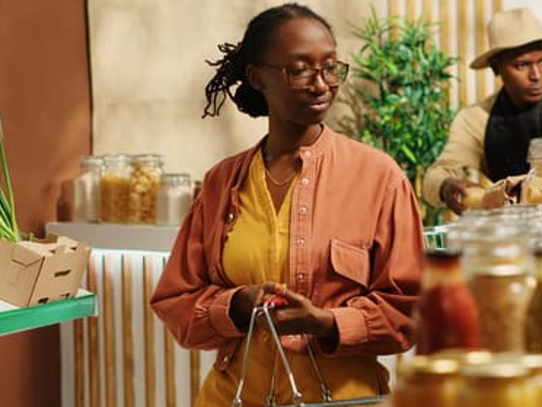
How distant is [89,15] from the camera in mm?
5687

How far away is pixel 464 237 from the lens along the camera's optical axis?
1.22 meters

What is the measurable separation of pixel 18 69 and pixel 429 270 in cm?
435

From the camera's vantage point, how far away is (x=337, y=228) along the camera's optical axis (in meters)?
2.68

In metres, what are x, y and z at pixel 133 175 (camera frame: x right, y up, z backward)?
(-0.58, 0.12, -5.22)

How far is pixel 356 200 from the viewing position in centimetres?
270

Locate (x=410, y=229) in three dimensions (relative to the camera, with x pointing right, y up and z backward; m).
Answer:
(0.30, -0.06, -2.67)

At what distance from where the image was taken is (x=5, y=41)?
5.22 meters

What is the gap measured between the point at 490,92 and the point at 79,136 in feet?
6.35

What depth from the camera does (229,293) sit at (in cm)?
267

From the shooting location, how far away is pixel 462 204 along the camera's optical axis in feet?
10.8

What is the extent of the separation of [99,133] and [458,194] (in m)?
2.78

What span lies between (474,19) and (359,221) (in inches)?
138

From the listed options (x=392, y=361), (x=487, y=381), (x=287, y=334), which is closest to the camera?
(x=487, y=381)

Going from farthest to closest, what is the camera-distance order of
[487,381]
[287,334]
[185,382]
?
[185,382] > [287,334] > [487,381]

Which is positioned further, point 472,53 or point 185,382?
point 472,53

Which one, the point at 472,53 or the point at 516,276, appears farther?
the point at 472,53

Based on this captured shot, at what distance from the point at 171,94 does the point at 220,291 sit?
10.4 feet

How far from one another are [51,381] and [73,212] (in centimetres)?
75

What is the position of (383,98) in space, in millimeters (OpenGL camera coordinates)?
(530, 493, -5888)

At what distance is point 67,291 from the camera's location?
2.84 m

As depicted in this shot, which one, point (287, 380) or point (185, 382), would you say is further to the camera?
point (185, 382)

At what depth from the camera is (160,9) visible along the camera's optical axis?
229 inches
